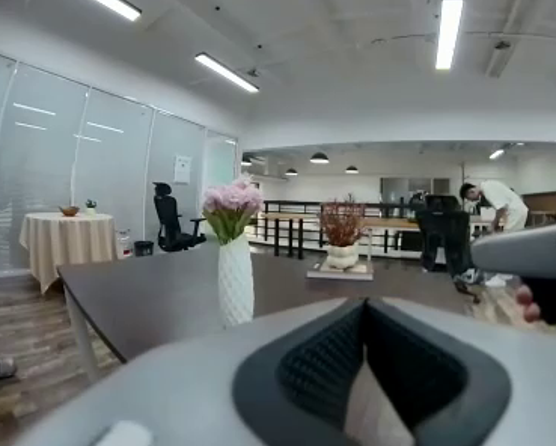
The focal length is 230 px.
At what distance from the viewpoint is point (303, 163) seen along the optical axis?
5.653 meters

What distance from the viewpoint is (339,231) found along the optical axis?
777mm

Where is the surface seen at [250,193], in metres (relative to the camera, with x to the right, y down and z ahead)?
(-0.053, -0.055, 0.446)

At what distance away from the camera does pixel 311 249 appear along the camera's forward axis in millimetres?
4511

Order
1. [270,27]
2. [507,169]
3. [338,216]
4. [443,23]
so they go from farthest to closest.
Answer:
[507,169] > [270,27] > [443,23] > [338,216]

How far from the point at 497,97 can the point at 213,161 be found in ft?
18.262

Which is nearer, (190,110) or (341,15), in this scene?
(341,15)

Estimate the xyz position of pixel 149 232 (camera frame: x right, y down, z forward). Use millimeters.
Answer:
(-2078, 197, 3761)

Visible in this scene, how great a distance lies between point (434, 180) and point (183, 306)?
5.081m

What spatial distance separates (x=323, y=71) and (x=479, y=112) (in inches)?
122.50

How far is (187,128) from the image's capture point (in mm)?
4052

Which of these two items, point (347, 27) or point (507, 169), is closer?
point (347, 27)

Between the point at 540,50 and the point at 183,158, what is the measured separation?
6.281 meters

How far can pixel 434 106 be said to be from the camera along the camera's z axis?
2.858m

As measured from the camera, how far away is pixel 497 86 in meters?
2.139

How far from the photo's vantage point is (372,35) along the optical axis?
259.2 centimetres

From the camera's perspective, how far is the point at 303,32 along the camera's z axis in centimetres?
287.9
